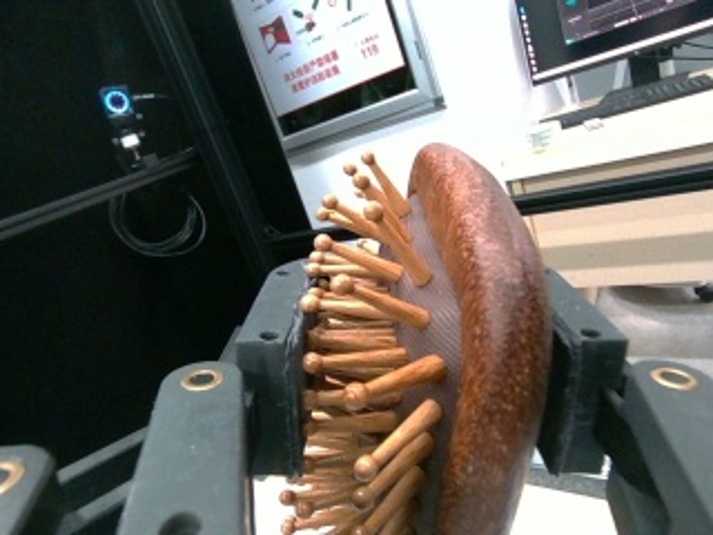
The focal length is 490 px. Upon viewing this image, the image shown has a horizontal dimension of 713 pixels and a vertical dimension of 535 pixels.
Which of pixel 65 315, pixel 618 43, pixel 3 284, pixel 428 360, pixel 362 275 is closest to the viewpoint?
pixel 428 360

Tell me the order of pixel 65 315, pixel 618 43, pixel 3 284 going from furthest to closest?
pixel 618 43, pixel 65 315, pixel 3 284

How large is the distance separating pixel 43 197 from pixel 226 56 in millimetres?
592

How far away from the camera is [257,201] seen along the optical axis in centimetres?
147.7

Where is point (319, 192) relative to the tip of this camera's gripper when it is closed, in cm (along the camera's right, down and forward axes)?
(-13.5, -26.1, 154.4)

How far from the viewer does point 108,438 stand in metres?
1.305

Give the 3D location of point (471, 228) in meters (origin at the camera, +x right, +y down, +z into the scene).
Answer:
(0.019, -0.006, 0.079)

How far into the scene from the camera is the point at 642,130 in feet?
3.549

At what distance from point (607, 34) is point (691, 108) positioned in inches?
16.26

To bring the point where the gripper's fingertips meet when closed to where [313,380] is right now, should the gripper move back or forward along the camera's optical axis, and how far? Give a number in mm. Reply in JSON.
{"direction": "back", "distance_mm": 21}

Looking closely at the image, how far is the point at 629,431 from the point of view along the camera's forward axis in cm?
7.1

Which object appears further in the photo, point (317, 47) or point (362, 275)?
point (317, 47)

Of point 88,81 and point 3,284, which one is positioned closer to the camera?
point 3,284

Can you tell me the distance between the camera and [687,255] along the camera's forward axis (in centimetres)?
117.8

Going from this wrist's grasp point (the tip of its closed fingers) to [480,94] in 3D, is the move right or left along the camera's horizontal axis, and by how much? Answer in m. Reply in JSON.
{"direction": "right", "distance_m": 0.308}

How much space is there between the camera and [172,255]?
143.6 centimetres

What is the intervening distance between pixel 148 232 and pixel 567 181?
1137 mm

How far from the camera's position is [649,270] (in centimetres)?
124.2

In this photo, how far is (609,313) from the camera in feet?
5.748

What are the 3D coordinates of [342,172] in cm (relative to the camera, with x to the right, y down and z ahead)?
(-4.6, -30.7, 157.1)

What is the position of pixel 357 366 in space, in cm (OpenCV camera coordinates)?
(0.0, 1.8, 8.9)

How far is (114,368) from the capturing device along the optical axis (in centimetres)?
132.1

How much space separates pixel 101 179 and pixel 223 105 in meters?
0.389

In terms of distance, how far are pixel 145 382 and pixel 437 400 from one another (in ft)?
4.822

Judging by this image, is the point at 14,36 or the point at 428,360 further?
the point at 14,36

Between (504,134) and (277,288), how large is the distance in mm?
1320

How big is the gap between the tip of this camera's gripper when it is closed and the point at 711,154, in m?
1.166
